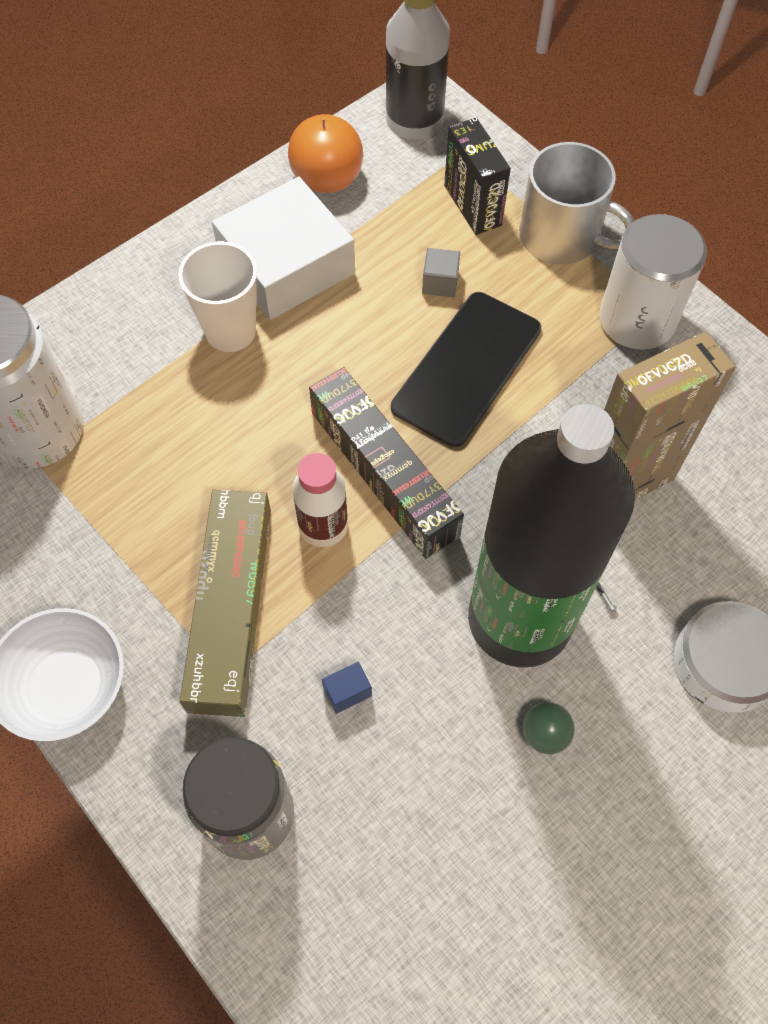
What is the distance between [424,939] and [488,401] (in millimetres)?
460

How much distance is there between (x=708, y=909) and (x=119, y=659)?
48.4 cm

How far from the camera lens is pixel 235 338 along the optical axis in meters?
0.959

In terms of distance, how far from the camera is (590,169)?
39.58 inches

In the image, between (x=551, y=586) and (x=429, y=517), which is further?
(x=429, y=517)

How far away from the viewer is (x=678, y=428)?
812 millimetres

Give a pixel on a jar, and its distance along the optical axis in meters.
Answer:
(238,798), 0.690 meters

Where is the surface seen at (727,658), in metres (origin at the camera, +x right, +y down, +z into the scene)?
(0.270, 0.115, 0.814)

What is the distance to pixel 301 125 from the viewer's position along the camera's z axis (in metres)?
1.024

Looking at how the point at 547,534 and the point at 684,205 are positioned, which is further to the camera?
the point at 684,205

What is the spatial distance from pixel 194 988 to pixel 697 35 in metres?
2.308

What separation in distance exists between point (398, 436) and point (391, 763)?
27.2 centimetres

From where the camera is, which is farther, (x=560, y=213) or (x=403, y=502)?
(x=560, y=213)

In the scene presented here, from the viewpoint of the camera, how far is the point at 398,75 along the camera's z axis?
103.3 centimetres

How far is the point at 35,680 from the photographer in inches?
32.95

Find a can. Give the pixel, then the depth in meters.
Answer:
(725, 656), 0.815 meters

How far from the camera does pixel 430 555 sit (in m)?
0.887

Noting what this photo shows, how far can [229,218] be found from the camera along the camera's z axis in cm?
98.6

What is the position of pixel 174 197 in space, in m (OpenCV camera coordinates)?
(-0.454, -0.681, 2.246)
